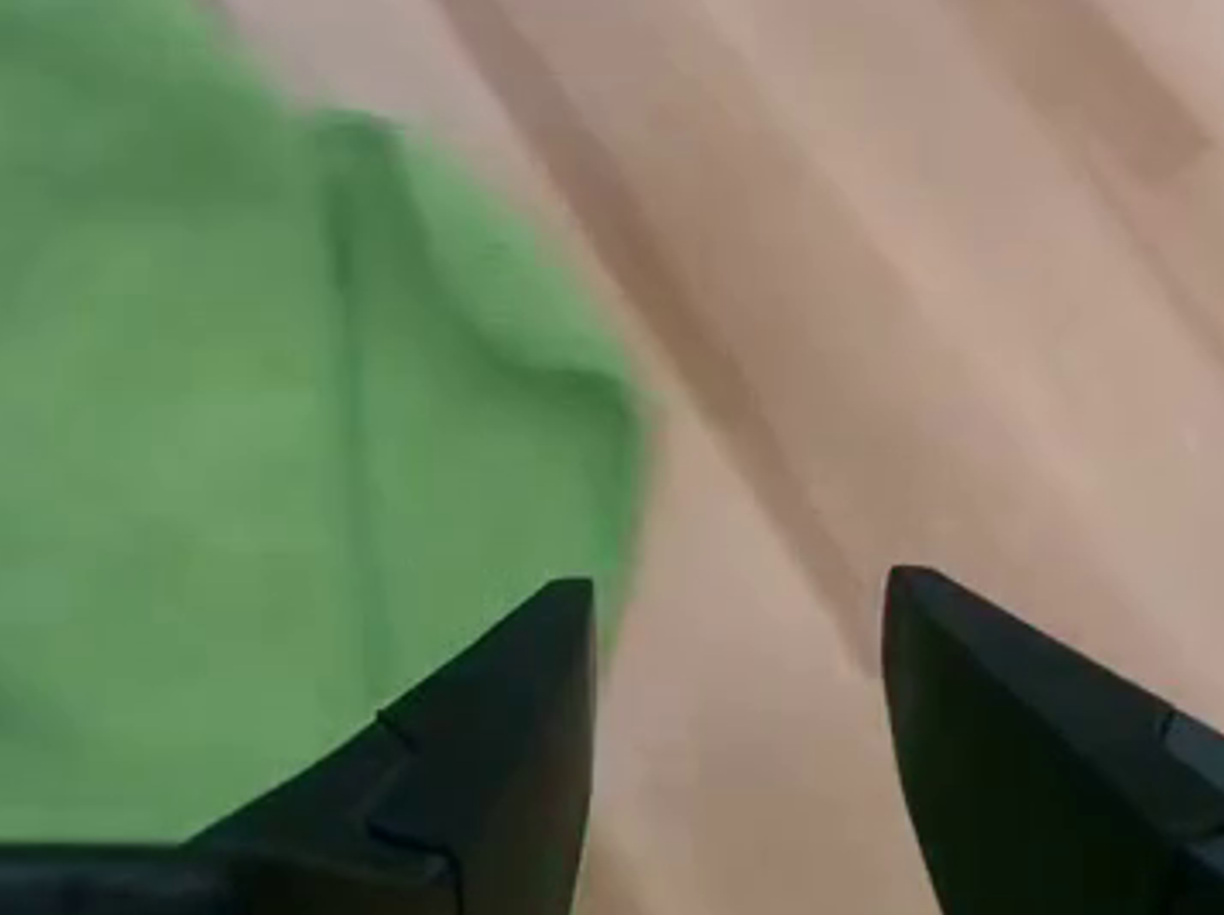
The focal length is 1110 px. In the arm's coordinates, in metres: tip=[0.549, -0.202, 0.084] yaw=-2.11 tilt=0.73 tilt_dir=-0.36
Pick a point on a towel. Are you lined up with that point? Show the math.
Towel: at (132, 385)
Spot straight below the gripper: (789, 712)
Gap right in the image ≈ -0.120 m
Gap up in the image ≈ 0.061 m
Image right, in the arm's axes = (cos(yaw), sin(yaw)) = (cos(-2.11), sin(-2.11)) = (-0.513, -0.858)
Image up, in the arm's axes = (-sin(yaw), cos(yaw)) = (0.858, -0.513)
Move = gap right · image right + gap up · image up = -0.120 · (-0.513, -0.858) + 0.061 · (0.858, -0.513) = (0.114, 0.072) m
Target = tip + move = (0.549, -0.202) + (0.114, 0.072) = (0.663, -0.130) m
Distance to move = √(0.114² + 0.072²) = 0.135 m
Lined up (within 0.02 m)? 0.135 ≥ 0.02, so no
